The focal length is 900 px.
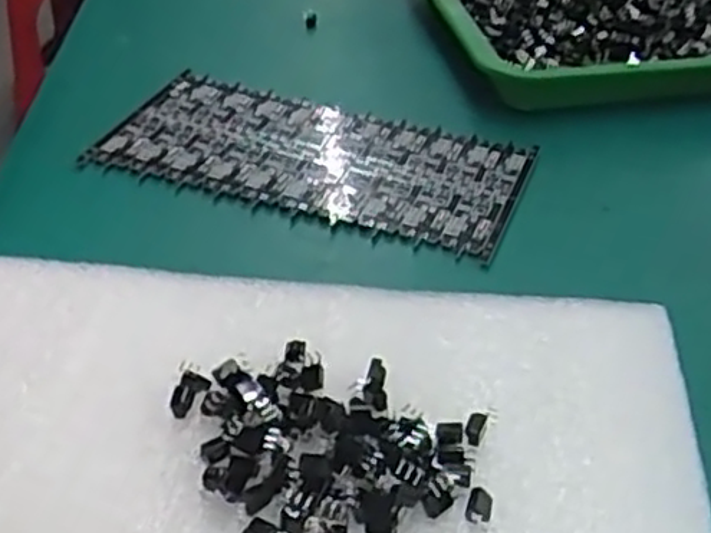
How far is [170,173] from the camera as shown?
1.144ft

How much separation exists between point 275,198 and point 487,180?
0.269ft

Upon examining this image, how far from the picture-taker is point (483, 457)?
0.230 meters

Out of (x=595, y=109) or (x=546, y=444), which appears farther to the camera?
(x=595, y=109)

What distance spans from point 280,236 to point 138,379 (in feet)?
0.304

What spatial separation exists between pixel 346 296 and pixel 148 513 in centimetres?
9.1

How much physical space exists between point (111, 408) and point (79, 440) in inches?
0.45

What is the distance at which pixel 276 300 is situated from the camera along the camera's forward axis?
280mm

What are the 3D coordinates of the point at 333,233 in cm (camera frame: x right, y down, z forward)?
(-0.8, -1.2, 32.6)

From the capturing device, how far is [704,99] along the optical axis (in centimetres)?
40.3

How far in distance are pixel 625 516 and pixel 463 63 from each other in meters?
0.243

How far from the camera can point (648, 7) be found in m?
0.443

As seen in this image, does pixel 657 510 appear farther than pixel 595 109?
No

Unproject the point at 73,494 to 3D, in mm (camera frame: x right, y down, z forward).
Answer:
(-69, 56, 229)

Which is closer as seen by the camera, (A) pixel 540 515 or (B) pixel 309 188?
(A) pixel 540 515

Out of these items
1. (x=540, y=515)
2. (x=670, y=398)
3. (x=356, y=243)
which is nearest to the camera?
(x=540, y=515)

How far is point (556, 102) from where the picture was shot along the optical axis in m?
0.388

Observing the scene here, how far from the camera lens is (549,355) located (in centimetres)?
26.2

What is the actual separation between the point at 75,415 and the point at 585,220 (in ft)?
0.629

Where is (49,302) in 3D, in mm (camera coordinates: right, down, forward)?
(-91, 11, 278)

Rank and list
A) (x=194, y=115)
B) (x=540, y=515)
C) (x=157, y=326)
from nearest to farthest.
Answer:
(x=540, y=515), (x=157, y=326), (x=194, y=115)

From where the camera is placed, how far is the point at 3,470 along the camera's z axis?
23.5cm

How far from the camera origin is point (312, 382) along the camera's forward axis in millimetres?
250
